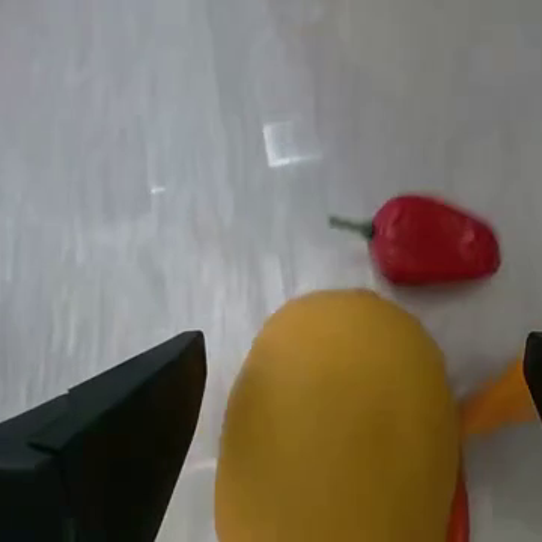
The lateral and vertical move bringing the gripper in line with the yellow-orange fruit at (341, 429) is 0.7 cm left and 0.5 cm down.
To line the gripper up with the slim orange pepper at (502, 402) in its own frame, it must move 2.2 cm down.
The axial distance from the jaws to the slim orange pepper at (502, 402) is 1.6 cm.
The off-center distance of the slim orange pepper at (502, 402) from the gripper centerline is 3.7 cm right.
